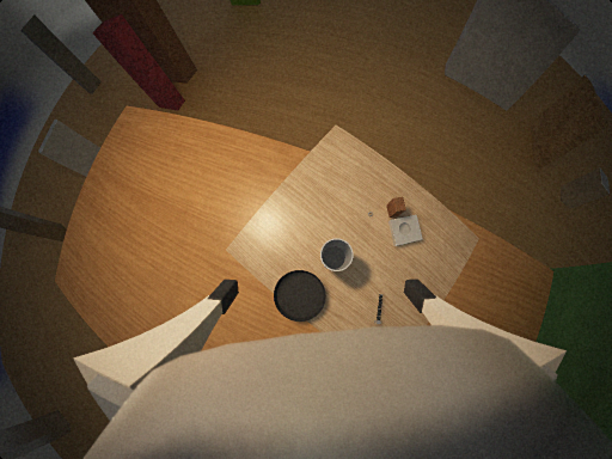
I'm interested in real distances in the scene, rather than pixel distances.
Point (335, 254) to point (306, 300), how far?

12.1 cm

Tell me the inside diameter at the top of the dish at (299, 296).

11.1 cm

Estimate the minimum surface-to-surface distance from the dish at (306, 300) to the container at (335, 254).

2.7 cm

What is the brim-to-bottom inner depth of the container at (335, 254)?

9.3 cm

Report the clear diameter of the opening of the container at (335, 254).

5.6 cm

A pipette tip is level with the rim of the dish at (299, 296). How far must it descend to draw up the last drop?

1.9 cm

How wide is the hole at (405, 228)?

3.0 cm

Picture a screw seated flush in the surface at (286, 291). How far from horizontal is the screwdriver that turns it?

90 deg

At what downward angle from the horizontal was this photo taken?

79 deg

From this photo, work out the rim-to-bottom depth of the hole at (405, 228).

1.2 cm

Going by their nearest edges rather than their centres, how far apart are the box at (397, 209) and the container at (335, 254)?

13.1 cm

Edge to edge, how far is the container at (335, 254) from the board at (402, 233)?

11.5 cm

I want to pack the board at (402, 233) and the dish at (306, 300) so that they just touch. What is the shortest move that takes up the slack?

18.4 cm

